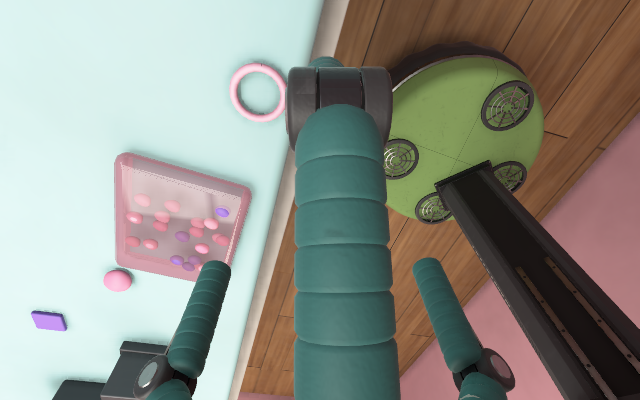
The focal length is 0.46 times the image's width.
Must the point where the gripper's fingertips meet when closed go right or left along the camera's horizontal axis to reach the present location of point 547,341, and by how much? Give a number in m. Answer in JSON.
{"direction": "right", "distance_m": 0.405}

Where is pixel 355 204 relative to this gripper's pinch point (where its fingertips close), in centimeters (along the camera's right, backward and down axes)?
(0.3, 9.1, -0.8)

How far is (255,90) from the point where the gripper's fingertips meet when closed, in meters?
0.22

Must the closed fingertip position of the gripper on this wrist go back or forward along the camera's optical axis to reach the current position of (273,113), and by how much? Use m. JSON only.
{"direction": "forward", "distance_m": 0.179}

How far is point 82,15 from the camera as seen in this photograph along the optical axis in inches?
10.35

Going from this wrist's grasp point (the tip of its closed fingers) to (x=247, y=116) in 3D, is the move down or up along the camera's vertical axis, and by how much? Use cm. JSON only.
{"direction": "up", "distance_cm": 9.3}

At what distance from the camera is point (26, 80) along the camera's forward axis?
293 millimetres

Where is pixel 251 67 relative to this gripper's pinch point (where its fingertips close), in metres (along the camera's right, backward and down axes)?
(-0.065, -0.152, -0.131)

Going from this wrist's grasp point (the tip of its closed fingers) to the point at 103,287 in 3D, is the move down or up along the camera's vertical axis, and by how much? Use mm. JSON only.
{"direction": "down", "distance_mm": 127}

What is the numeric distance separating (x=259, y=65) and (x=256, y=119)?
0.05 m

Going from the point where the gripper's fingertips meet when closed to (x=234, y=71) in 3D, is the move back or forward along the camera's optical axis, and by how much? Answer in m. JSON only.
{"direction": "forward", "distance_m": 0.161}

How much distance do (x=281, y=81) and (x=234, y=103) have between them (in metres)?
0.05

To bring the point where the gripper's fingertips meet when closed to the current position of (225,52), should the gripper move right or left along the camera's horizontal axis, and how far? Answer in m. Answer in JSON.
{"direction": "left", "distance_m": 0.089}

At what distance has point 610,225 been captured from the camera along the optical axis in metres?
1.11

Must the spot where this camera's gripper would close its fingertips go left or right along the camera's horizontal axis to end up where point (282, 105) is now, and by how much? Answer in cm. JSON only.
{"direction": "left", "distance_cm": 3.9}

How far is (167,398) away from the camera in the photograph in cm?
9.4

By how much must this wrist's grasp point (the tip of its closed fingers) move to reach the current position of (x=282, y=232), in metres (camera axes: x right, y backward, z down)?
(-0.059, -0.342, 0.042)

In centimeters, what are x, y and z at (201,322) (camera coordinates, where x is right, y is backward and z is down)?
(-4.5, -11.7, 4.7)

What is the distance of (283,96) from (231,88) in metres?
0.05

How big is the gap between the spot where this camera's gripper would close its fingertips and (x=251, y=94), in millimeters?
220
